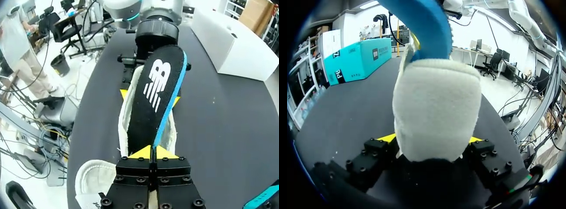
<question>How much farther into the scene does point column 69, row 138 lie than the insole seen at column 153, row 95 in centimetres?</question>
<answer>74.0 cm.</answer>
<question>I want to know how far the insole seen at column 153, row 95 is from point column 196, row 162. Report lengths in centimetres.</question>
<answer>Approximately 17.2 cm.</answer>
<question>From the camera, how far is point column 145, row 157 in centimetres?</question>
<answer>I'd estimate 8.9 cm.</answer>
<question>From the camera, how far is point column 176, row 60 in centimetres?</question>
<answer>Maybe 10.4 cm.</answer>
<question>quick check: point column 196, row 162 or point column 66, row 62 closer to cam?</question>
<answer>Point column 196, row 162 is closest.</answer>
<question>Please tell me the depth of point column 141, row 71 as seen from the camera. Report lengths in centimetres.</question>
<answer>The depth is 14.7 cm.</answer>
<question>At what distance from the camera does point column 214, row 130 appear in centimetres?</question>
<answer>Looks like 21.8 cm.</answer>
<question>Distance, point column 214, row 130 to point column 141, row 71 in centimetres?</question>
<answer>~20.7 cm</answer>
